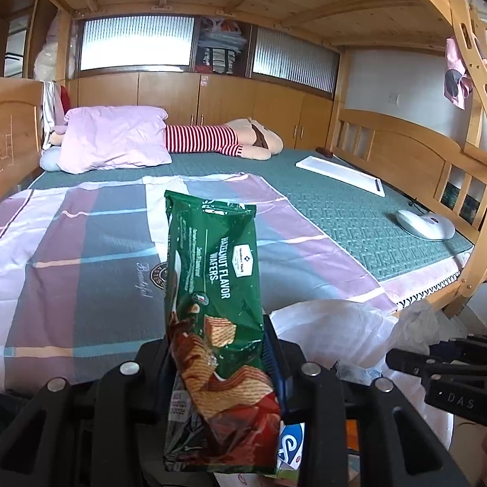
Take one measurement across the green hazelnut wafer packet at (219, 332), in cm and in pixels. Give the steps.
Actual size ~ 3.9 cm
Edge pixels: (166, 332), (264, 333)
Size in pixels = sqrt((264 - 166)**2 + (333 - 332)**2) = 98 px
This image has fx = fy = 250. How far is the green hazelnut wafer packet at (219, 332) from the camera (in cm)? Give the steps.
Depth = focal length * actual size / size in pixels = 250 * 3.9 / 98 = 9.9 cm
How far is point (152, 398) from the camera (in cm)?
6.6
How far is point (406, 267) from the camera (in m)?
0.524
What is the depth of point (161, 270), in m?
0.429
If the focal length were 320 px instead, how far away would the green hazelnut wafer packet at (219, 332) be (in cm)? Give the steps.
Depth = focal length * actual size / size in pixels = 320 * 3.9 / 98 = 12.7 cm
